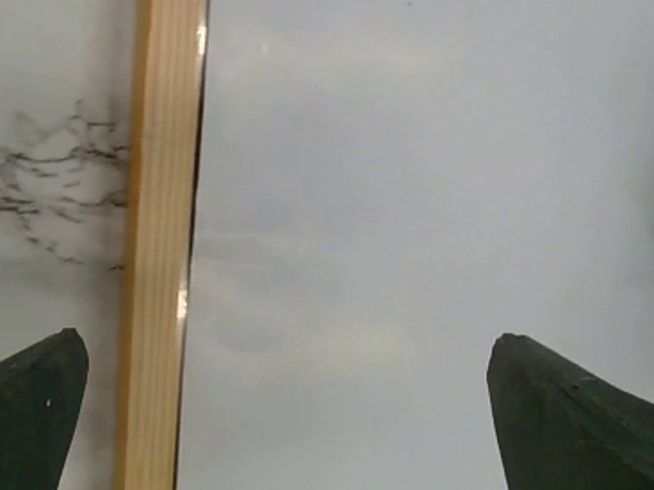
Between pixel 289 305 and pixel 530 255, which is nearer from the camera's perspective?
pixel 289 305

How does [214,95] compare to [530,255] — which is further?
[530,255]

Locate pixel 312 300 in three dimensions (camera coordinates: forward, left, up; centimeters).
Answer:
(27.5, 0.6, -2.2)

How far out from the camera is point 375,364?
11.66 inches

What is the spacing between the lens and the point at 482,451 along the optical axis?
339 millimetres

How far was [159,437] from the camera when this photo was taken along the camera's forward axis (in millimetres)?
246

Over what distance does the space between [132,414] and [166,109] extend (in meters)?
0.101

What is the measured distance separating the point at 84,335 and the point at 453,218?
156 millimetres

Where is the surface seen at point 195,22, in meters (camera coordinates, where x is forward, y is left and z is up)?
(0.229, 0.043, 0.073)

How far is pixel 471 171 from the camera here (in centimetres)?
29.8

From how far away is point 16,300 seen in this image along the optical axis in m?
0.223

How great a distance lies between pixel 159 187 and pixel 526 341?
0.428 ft

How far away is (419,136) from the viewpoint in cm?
28.1

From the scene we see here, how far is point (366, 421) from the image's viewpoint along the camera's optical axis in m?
0.301

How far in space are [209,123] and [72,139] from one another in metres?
0.046

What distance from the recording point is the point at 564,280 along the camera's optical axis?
13.31 inches

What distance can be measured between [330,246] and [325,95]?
5.8 centimetres

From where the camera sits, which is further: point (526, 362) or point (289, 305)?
point (289, 305)

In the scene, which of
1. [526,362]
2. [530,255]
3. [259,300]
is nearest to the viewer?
[526,362]

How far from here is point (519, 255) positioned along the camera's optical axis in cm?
32.1

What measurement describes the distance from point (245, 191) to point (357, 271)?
0.195 ft

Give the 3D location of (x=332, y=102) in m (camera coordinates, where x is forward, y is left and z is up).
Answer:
(0.260, -0.002, 0.053)

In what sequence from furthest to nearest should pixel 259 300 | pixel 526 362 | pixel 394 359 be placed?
pixel 394 359, pixel 259 300, pixel 526 362
